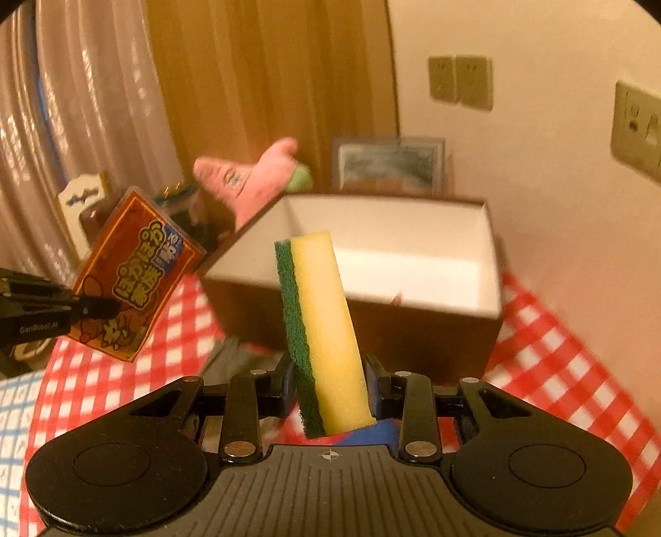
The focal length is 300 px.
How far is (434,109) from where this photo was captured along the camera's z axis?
1.674 ft

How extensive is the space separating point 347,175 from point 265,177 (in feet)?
0.522

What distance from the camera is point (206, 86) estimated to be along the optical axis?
0.484 metres

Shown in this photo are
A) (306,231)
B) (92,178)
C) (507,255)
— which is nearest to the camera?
(507,255)

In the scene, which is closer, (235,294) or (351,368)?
(351,368)

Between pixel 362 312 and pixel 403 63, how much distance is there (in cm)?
58.1

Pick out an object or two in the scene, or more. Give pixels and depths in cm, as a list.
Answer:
- sponge [320,331]: 13.2 cm
- box [492,264]: 32.2 cm

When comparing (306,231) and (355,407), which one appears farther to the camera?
(306,231)

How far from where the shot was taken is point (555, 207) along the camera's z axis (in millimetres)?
325

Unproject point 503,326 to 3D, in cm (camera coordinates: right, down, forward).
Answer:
(23.5, 5.6, 36.9)

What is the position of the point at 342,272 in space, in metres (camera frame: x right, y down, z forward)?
(0.019, -0.021, 0.506)

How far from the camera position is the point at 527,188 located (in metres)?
0.367

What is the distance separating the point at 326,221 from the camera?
527mm

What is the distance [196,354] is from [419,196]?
0.407 metres

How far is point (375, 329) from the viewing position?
29.6cm

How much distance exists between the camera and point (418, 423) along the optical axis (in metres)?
0.066

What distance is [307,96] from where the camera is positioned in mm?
562

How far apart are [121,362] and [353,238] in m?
0.448
